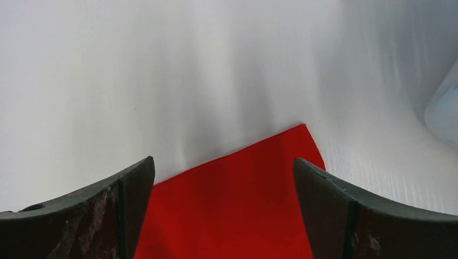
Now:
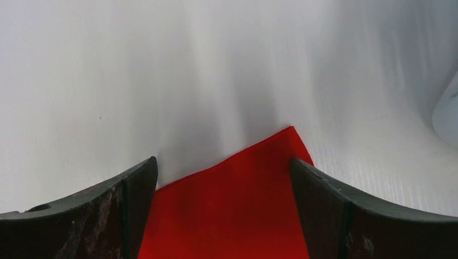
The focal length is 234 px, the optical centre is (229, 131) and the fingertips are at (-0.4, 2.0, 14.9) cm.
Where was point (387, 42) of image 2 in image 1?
[385, 47]
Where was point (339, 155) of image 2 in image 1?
[343, 151]
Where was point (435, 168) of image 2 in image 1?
[429, 161]
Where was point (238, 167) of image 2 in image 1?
[249, 160]
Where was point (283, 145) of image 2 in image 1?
[293, 141]
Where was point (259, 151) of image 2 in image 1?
[271, 145]
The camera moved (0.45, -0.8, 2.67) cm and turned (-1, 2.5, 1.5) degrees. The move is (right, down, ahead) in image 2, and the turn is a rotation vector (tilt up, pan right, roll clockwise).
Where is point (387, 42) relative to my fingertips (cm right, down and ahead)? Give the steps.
Same point in image 1: (385, 47)
Lens distortion: small
Without the rotation = (385, 47) rotated by (1, -2.5, -1.5) degrees = (369, 41)
Shift in x = 369 - 387 = -18 px
Pixels from centre = 369 - 229 = 140 px
Depth = (focal length · move right - pixels from centre · move ahead) / shift = (234 · 0.45 - 140 · 2.67) / (-18) = (105.3 - 373.8) / (-18) = -268.5 / (-18) = 14.9 cm
Right of the camera = (x - centre x) · depth / focal length = (387 - 229) · 14.9 / 234 = 10.1 cm
Down from the camera = (y - centre y) · depth / focal length = (42 - 131) · 14.9 / 234 = -5.7 cm
Offset = (right, down, depth) - fingertips = (10.1, -5.7, 14.9) - (-0.4, 2.0, 14.9) = (10.5, -7.7, 0.0) cm
Between the fingers? no
